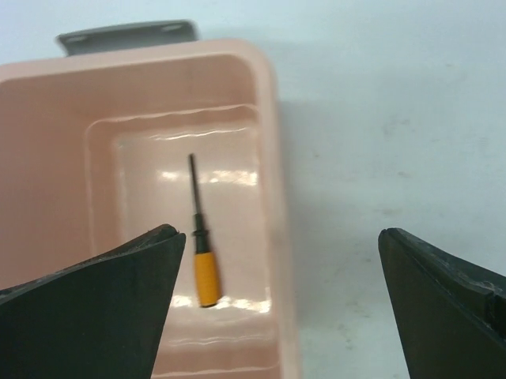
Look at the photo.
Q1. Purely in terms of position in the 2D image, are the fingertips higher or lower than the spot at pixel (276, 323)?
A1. Higher

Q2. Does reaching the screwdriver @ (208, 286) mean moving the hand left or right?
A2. Left

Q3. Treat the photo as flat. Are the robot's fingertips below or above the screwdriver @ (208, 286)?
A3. Above

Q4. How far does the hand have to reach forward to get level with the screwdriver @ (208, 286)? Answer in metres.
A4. Approx. 0.068 metres

